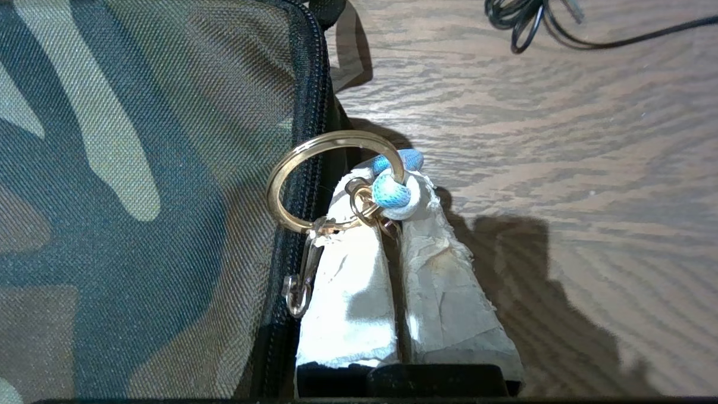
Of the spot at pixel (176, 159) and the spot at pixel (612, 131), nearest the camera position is the spot at pixel (176, 159).
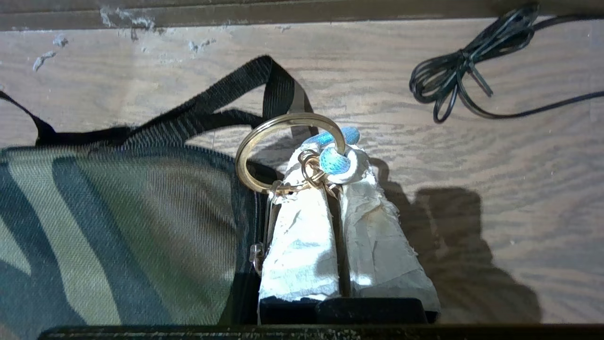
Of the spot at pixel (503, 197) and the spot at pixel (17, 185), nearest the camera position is the spot at pixel (17, 185).
